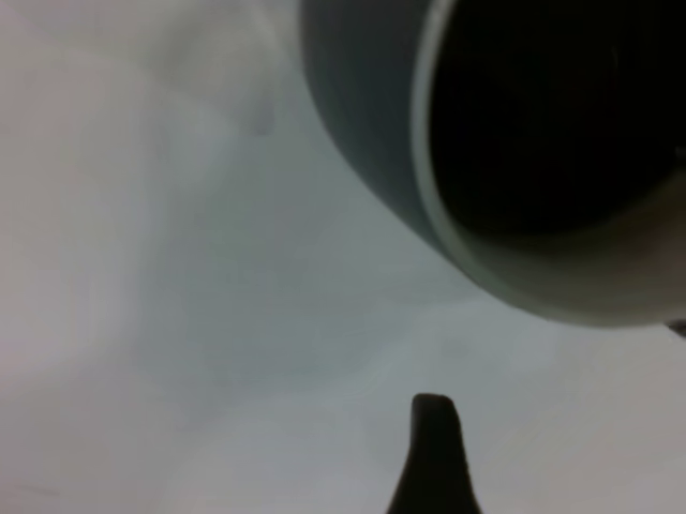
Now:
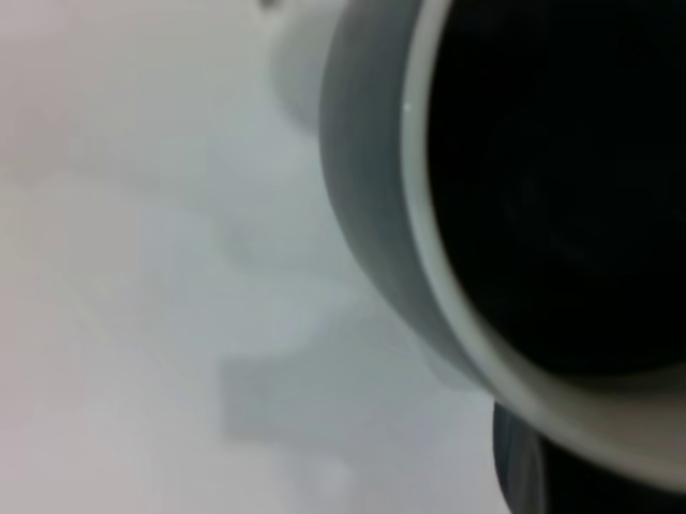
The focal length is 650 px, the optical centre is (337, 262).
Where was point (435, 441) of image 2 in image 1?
out of view
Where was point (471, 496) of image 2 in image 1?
out of view
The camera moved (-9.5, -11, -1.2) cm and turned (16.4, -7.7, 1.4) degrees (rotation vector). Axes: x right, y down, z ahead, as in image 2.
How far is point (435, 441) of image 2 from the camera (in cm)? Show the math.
Same point in image 1: out of view, so can't triangulate
Estimated depth ≈ 17.8 cm
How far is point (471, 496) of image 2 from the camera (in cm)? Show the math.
Same point in image 1: out of view, so can't triangulate
Estimated depth ≈ 18.2 cm
